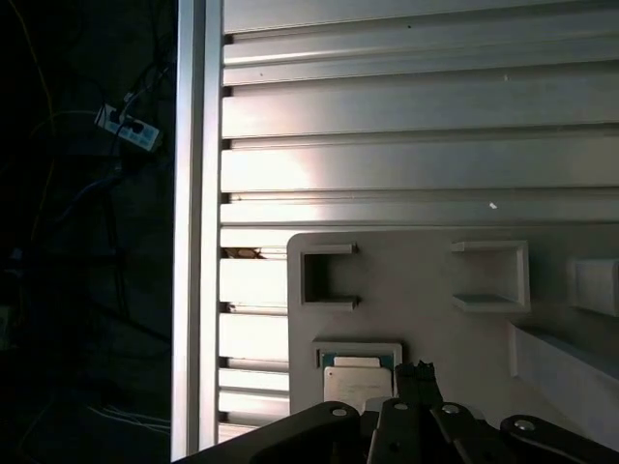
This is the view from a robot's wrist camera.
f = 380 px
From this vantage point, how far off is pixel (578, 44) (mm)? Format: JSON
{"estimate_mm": 225}

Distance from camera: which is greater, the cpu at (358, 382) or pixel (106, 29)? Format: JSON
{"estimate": "pixel (106, 29)"}

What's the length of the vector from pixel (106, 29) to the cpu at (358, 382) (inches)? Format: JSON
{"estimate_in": 63.1}

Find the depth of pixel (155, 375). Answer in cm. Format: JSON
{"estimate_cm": 127.6}

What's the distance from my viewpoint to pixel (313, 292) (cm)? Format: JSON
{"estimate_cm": 24.2}

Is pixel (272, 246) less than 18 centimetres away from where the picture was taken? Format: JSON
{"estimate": false}

